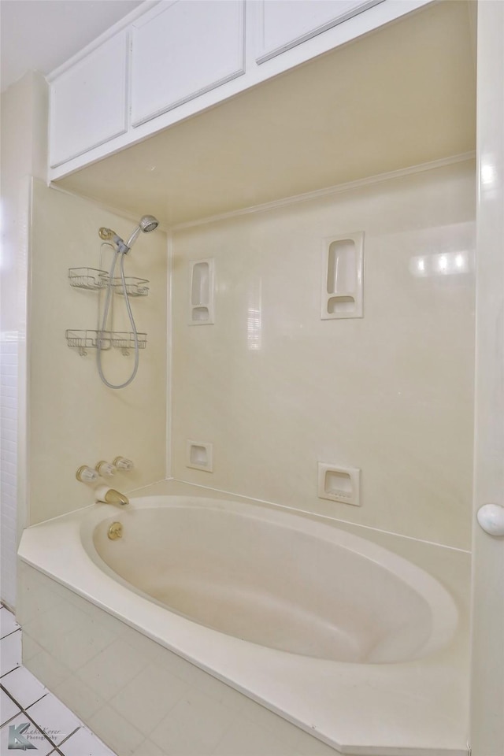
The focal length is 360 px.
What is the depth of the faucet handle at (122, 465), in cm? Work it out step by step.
Opposite edges: (112, 465), (133, 465)
True size ≈ 11.0 cm
Size in pixels = 133 - 112 = 21 px
Distance from the camera = focal length · true size / size in pixels = 360 · 11.0 / 21 = 188.6 cm
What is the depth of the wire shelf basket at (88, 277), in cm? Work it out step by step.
Opposite edges: (67, 275), (108, 281)
True size ≈ 19.1 cm
Size in pixels = √((108 - 67)² + (281 - 275)²) = 41 px
Distance from the camera = focal length · true size / size in pixels = 360 · 19.1 / 41 = 167.7 cm
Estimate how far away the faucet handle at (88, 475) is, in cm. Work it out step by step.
Opposite edges: (75, 476), (99, 476)
True size ≈ 11.2 cm
Size in pixels = 99 - 75 = 24 px
Distance from the camera = focal length · true size / size in pixels = 360 · 11.2 / 24 = 168.0 cm
